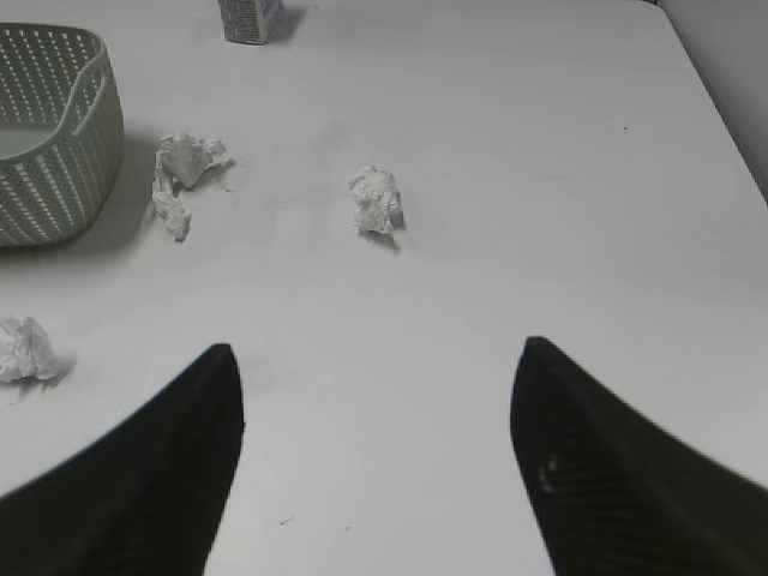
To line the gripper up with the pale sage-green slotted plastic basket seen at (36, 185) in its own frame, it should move 20 centimeters to the left and 3 centimeters down.
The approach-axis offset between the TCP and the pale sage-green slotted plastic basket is 24 centimeters.
